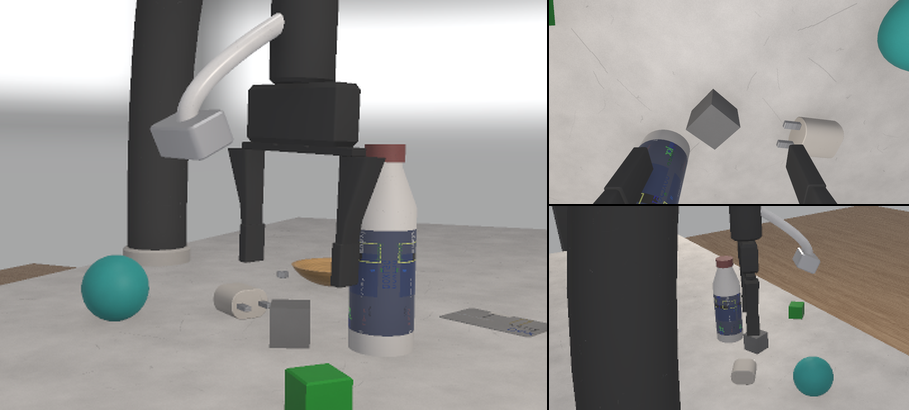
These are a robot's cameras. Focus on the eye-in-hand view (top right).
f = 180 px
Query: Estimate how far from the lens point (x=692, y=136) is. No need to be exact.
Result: Depth: 18 cm.
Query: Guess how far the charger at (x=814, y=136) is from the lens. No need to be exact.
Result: That's 15 cm.
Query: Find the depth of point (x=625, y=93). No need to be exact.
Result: The camera is 15 cm from point (x=625, y=93).
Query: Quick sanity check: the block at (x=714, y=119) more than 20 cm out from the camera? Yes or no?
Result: No.
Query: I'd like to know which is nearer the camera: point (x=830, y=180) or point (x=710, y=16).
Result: Closer: point (x=710, y=16)
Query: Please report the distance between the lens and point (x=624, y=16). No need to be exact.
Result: Around 13 cm.
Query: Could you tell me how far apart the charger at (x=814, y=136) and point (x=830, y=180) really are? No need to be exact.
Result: approx 10 cm
